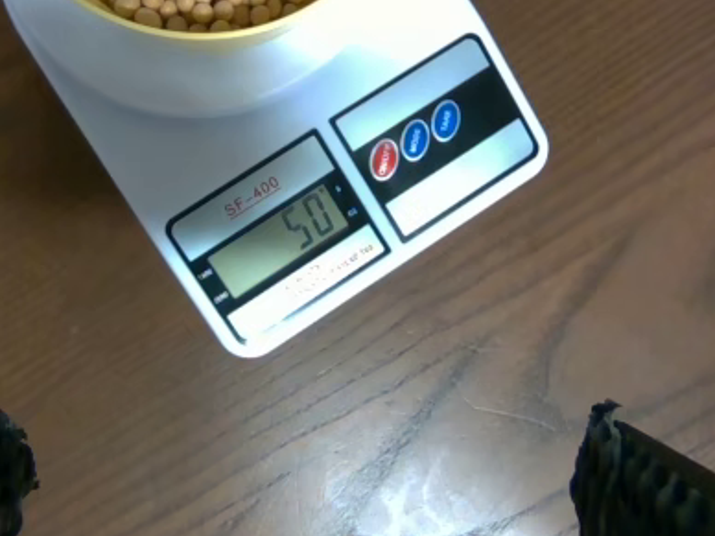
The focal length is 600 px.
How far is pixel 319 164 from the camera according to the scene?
0.22 metres

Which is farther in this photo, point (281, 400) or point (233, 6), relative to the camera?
point (281, 400)

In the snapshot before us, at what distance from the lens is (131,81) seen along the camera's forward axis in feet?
0.63

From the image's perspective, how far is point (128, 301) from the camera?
0.23 metres

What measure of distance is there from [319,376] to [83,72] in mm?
143

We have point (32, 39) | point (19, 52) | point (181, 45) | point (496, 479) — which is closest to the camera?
point (181, 45)

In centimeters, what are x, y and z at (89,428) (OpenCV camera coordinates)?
(-10.5, 6.3, 22.8)

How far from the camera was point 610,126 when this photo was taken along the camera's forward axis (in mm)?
263

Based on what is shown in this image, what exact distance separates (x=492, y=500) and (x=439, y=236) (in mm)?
112

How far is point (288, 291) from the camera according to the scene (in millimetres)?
225

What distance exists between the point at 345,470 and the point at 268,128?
139 millimetres

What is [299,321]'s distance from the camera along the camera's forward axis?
227 millimetres

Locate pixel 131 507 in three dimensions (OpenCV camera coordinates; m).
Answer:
(-0.089, 0.094, 0.231)

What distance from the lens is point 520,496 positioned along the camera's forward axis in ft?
0.84

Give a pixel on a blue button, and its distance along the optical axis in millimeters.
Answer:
(413, 139), 229 millimeters

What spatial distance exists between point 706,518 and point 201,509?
0.20 metres

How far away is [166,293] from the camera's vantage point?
233 millimetres

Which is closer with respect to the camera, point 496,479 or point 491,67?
point 491,67
